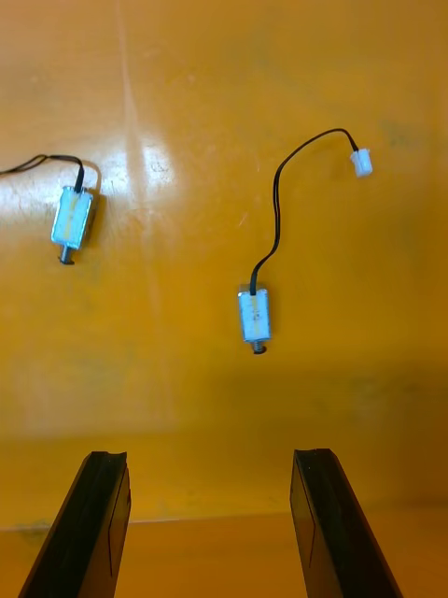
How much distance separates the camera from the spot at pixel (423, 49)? 12.6 cm
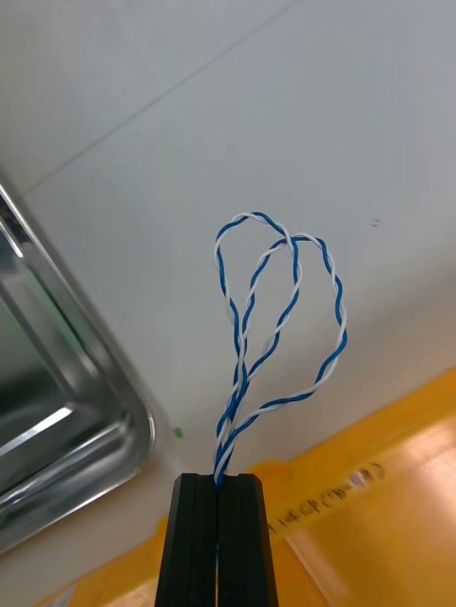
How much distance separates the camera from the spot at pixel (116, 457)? 24.5 cm
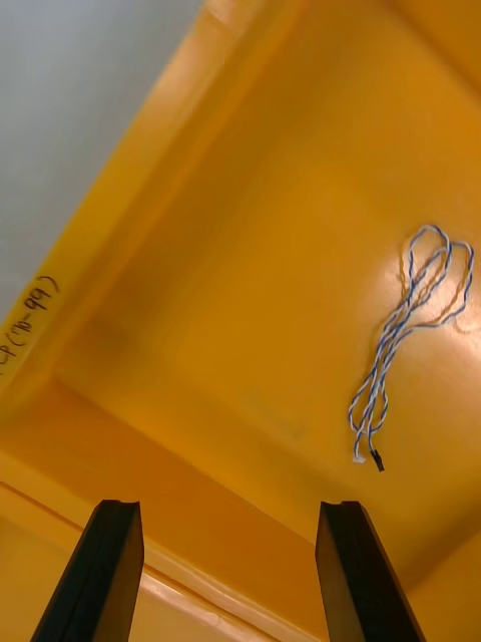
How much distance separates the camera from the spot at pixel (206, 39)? 13.5 cm
